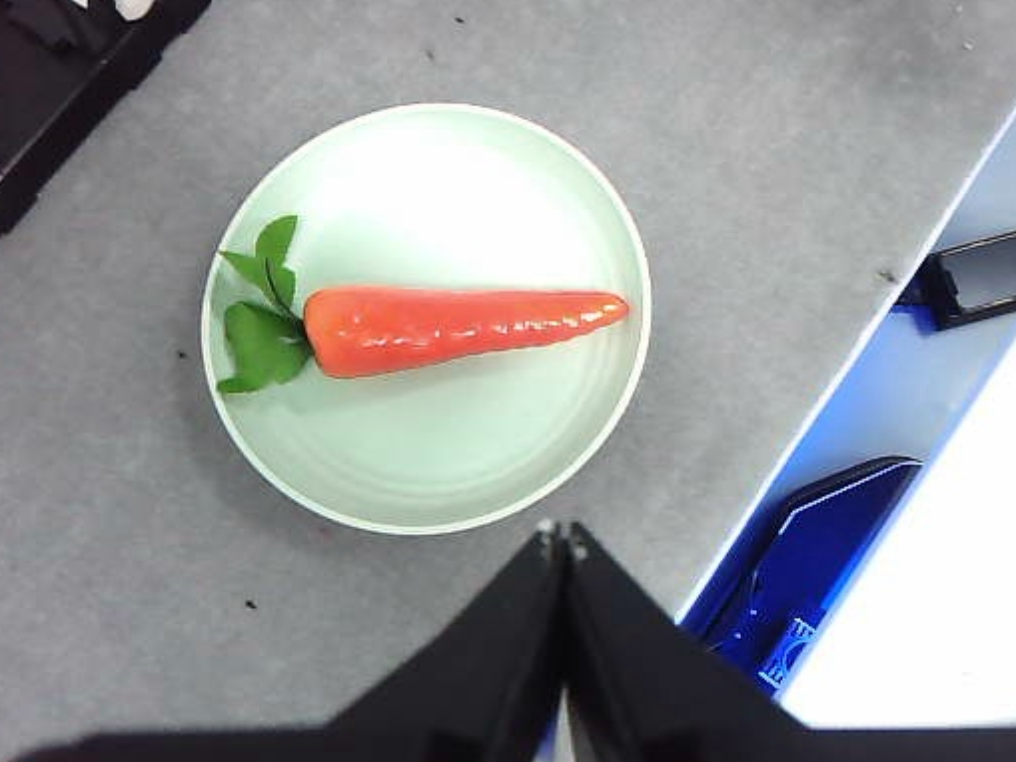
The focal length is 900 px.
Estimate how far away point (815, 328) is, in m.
0.411
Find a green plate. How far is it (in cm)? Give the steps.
Pixel: (430, 194)
Edge pixels: (426, 104), (426, 533)
Size in the image = 533 − 104 = 429 px
Actual size ≈ 19.9 cm
Depth = focal length × actual size ÷ size in the image = 900 × 19.9 ÷ 429 = 41.7 cm
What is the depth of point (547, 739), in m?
0.113
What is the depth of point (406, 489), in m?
0.401
